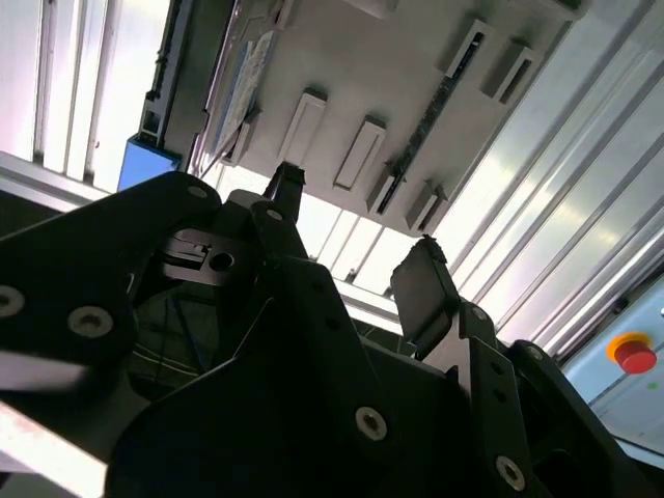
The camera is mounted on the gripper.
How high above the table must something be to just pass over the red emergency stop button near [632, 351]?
The top of the red emergency stop button near [632, 351] is 53 mm above the table.
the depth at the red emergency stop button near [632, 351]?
In camera coordinates, the red emergency stop button near [632, 351] has a depth of 357 mm.
